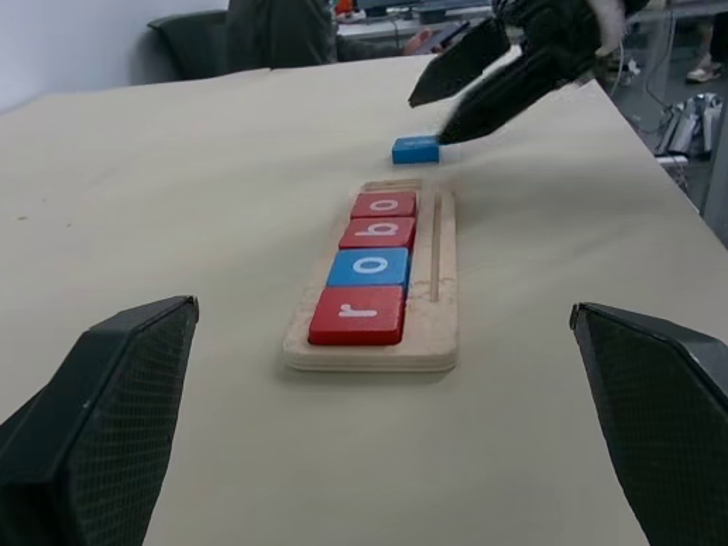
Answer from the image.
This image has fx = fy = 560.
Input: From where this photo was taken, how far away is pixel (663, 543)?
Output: Along the camera's viewing axis, pixel (663, 543) is 75 millimetres out.
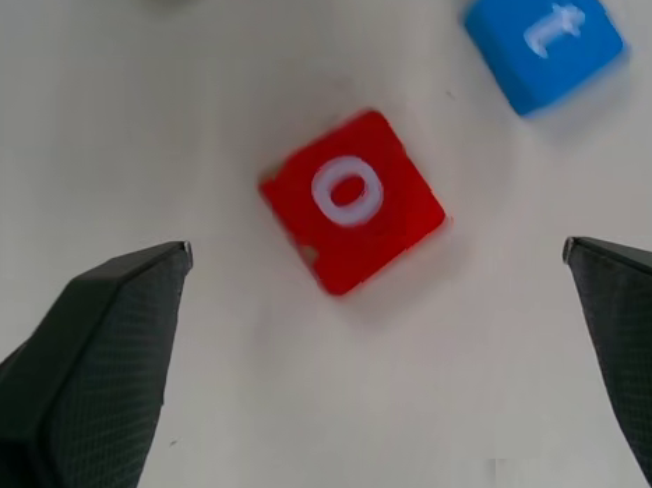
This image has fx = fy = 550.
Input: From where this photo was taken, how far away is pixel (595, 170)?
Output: Along the camera's viewing axis, pixel (595, 170) is 140 millimetres out.
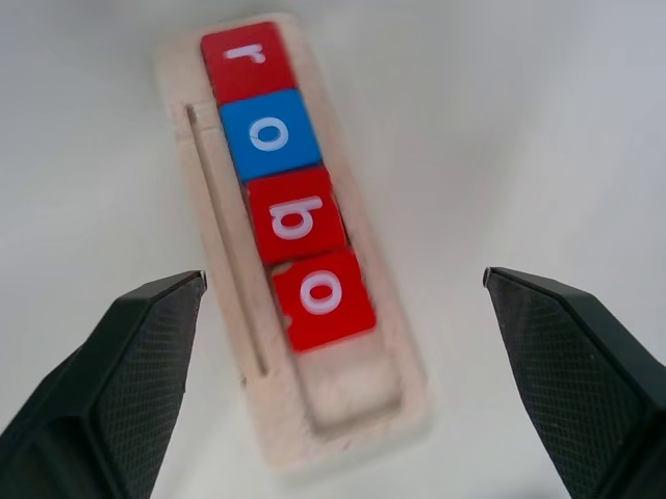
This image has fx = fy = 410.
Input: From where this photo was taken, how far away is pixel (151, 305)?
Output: Along the camera's viewing axis, pixel (151, 305) is 74 millimetres out.
